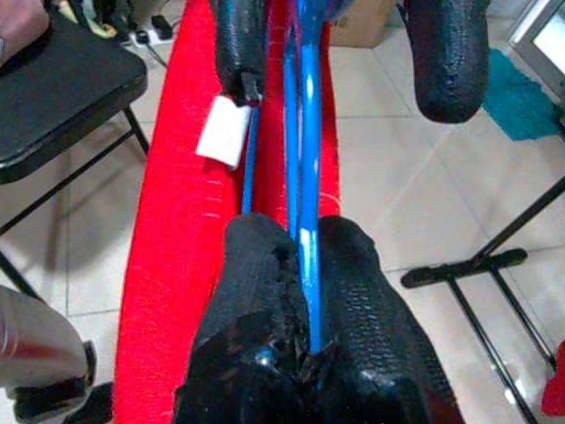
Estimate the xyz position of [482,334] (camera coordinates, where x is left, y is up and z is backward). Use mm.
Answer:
(-450, -274, -1047)

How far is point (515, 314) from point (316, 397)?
1.22 m

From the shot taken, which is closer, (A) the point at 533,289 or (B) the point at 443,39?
(B) the point at 443,39

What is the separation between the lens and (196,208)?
0.15 m

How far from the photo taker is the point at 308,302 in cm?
7.2

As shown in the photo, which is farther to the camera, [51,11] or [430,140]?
[430,140]

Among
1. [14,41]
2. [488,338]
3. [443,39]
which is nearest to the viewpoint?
[443,39]

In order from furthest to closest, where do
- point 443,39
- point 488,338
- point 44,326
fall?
point 488,338 → point 44,326 → point 443,39

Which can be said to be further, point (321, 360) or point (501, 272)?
point (501, 272)

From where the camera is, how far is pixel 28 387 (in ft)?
1.56

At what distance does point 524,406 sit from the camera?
0.98 metres

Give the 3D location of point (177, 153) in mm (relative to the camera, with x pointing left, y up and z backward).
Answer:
(37, 21, -155)

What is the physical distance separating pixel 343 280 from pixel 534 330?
1195mm

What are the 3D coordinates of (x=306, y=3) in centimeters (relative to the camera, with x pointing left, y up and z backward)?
(-0.5, 4.2, -8.8)

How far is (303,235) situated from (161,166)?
0.09 metres

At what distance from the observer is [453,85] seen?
87 millimetres

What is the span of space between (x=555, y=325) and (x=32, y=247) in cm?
123.4

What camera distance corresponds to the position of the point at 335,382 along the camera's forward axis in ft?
0.20

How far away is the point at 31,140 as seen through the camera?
0.69 meters

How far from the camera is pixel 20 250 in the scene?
0.93 meters

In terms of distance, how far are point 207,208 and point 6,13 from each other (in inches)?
31.25

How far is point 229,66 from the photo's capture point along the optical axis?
0.280 feet

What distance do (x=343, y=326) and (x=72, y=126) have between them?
0.77 m
